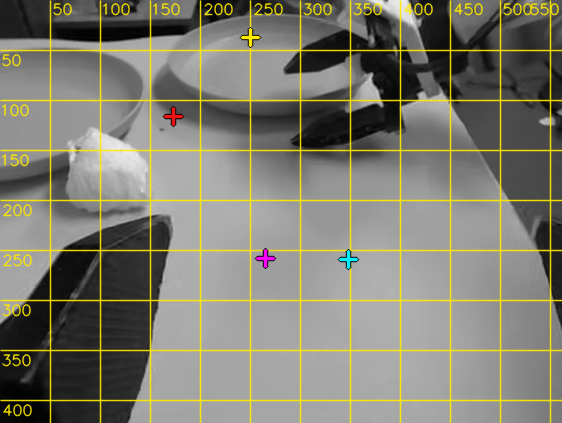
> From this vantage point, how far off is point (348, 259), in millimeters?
306
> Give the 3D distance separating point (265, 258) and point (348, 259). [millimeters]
50
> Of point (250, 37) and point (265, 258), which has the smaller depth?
point (265, 258)
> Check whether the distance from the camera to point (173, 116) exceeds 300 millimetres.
Yes.
